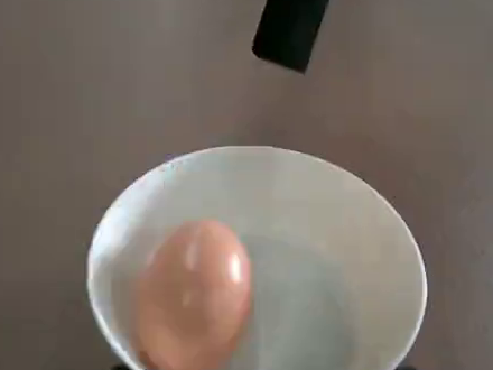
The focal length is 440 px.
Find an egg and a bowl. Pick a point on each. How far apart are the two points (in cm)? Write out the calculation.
Egg: at (193, 296), depth ≈ 14.7 cm
Bowl: at (373, 238), depth ≈ 18.4 cm
Difference in the image plane ≈ 7.0 cm
Depth difference = 18.4 − 14.7 = 3.7 cm
Straight-line distance = √(difference in the image plane² + depth difference²) = √(7.0² + 3.7²) = 7.9 cm
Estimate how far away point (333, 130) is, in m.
0.290
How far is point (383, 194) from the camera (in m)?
0.255
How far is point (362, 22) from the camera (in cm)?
41.3
